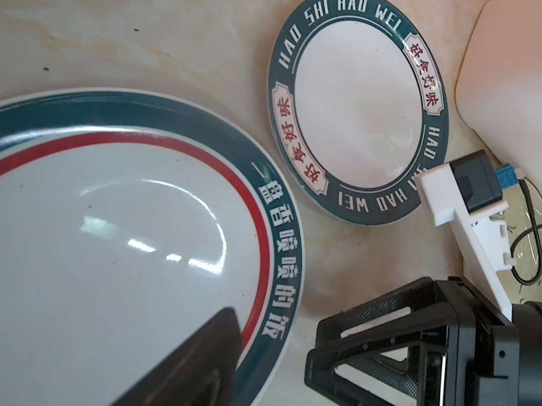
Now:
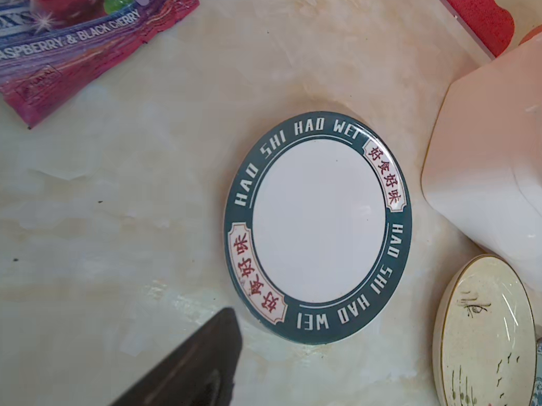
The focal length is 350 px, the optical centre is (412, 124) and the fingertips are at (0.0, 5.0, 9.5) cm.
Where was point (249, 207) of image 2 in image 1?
[292, 72]
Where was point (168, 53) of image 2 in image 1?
out of view
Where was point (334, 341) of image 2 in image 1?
[374, 225]
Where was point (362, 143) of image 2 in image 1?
[402, 36]
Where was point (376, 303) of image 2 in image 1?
[413, 199]
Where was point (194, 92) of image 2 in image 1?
out of view
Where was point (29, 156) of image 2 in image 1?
out of view
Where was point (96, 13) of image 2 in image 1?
out of view
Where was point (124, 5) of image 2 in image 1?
out of view
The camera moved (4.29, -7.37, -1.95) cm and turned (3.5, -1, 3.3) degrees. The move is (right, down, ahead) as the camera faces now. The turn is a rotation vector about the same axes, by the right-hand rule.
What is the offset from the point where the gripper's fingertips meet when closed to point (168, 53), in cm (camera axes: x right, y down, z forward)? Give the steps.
Match in image 1: out of view, so can't triangulate
Estimated depth ≈ 26.2 cm
Right of the camera ≈ -18.3 cm
Down from the camera ≈ -4.9 cm
From the fingertips = (right, down, depth) - fingertips = (-18.3, -4.9, 26.2) - (0.0, 5.0, 9.5) = (-18.3, -9.9, 16.7) cm
Is that point where the fingertips would close? no
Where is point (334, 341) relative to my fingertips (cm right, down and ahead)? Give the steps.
Match in image 1: (374, 225)
Lens distortion: small, but non-square pixels can throw off triangulation
Estimated depth ≈ 27.9 cm
Right of the camera ≈ -6.2 cm
Down from the camera ≈ 16.3 cm
From the fingertips = (right, down, depth) - fingertips = (-6.2, 16.3, 27.9) - (0.0, 5.0, 9.5) = (-6.2, 11.3, 18.4) cm
Is that point where the fingertips would close? no
